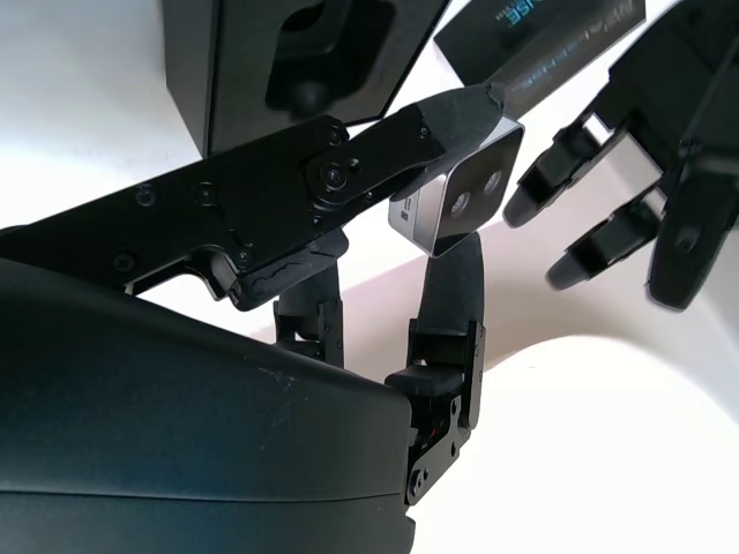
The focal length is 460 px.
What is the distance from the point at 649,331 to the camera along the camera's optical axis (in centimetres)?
108.7

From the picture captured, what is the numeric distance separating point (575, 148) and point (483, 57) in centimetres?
7.4

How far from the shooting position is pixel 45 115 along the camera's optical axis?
167 mm

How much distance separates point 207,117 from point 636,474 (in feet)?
3.802

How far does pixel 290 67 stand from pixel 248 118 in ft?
0.087

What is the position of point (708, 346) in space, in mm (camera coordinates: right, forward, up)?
(782, 1066, -165)

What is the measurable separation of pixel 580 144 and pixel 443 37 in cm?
9.5

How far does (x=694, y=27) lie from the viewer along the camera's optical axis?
19.0cm

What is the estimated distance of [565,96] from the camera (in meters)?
0.440

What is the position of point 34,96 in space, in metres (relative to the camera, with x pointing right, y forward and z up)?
(-0.121, 0.158, 0.064)

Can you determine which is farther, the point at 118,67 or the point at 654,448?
the point at 654,448

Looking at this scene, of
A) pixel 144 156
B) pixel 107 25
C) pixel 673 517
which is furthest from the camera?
pixel 673 517

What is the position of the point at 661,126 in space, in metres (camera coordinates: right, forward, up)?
(0.135, 0.214, 0.072)

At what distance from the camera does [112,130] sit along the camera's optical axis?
0.623 feet

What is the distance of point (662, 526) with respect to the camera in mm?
983

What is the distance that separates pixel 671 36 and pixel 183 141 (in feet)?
0.747

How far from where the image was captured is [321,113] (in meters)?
0.183

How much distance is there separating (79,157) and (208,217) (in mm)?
160

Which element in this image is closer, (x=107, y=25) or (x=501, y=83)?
(x=107, y=25)

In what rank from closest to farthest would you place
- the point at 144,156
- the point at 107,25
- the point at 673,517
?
the point at 107,25, the point at 144,156, the point at 673,517

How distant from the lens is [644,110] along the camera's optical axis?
218mm

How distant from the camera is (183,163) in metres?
0.234
